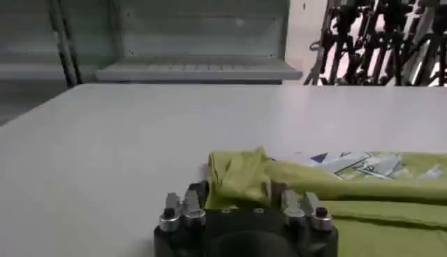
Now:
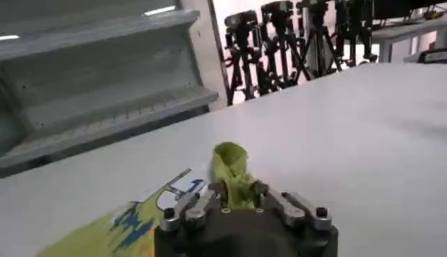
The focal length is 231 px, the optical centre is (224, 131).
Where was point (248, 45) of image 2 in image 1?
[349, 33]
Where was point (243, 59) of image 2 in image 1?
[337, 46]
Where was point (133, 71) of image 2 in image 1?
[223, 27]
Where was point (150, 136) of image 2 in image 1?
[247, 88]
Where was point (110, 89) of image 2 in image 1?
[197, 38]
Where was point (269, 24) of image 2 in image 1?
[381, 15]
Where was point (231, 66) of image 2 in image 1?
[317, 51]
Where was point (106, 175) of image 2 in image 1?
[212, 107]
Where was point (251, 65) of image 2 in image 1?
[344, 54]
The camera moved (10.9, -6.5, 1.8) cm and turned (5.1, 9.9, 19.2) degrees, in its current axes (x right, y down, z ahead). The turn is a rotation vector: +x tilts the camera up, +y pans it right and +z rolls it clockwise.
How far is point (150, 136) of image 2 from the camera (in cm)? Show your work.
Match in image 1: (247, 88)
Lens distortion: small
With the camera's turn undone = (247, 88) rotated by (-5.1, -9.9, -19.2) degrees = (196, 110)
Parallax in x = 196 - 150 = 46 px
Pixels from centre = 196 - 224 = -28 px
Depth = (focal length * move right - pixels from centre * move ahead) / parallax = (231 * 10.9 - (-28) * 1.8) / 46 = (2517.9 - (-50.4)) / 46 = 2568.3 / 46 = 55.8 cm
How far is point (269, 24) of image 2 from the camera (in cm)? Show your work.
Match in image 1: (381, 15)
Lens distortion: small
With the camera's turn undone = (381, 15) rotated by (-5.1, -9.9, -19.2) degrees = (287, 14)
Parallax in x = 287 - 269 = 18 px
Pixels from centre = 287 - 224 = 63 px
Depth = (focal length * move right - pixels from centre * move ahead) / parallax = (231 * 10.9 - 63 * 1.8) / 18 = (2517.9 - 113.4) / 18 = 2404.5 / 18 = 133.6 cm
